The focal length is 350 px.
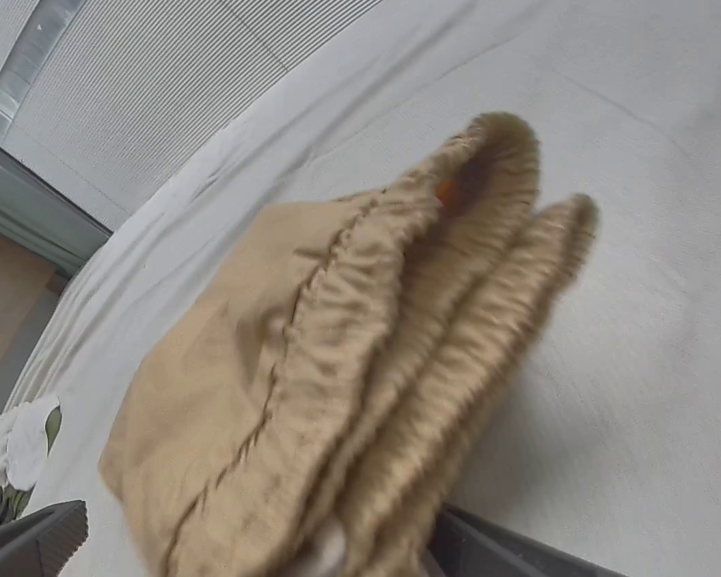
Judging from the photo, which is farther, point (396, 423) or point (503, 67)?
point (503, 67)

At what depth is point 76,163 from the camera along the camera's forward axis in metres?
0.91

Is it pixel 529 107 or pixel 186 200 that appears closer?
pixel 529 107

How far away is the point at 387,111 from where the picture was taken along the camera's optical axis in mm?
319

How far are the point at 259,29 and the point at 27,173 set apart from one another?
0.94 metres

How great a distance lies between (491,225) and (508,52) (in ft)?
0.91

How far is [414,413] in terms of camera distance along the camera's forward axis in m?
0.07

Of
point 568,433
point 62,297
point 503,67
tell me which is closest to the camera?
point 568,433

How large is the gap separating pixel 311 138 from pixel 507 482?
371 millimetres

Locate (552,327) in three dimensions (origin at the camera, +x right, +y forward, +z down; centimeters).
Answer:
(7.3, 13.2, 1.3)

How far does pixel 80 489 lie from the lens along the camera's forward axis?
0.23 m

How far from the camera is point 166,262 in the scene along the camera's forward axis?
43.0cm

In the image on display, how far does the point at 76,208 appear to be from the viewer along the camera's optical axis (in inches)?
39.69

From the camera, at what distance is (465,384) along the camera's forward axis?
0.226 feet

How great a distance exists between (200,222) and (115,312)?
202mm

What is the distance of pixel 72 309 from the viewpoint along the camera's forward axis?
0.74 meters

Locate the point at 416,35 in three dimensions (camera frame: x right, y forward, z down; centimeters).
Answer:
(8.9, 41.9, -32.0)

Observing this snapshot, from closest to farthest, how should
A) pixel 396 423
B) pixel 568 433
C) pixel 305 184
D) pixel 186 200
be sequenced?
pixel 396 423
pixel 568 433
pixel 305 184
pixel 186 200

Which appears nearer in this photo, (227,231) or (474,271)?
(474,271)

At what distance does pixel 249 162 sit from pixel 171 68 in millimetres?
699

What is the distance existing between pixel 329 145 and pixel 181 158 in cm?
90.9

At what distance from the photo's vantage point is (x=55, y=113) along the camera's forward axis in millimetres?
799

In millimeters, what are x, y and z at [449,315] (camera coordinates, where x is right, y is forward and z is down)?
(18, 75, 5)
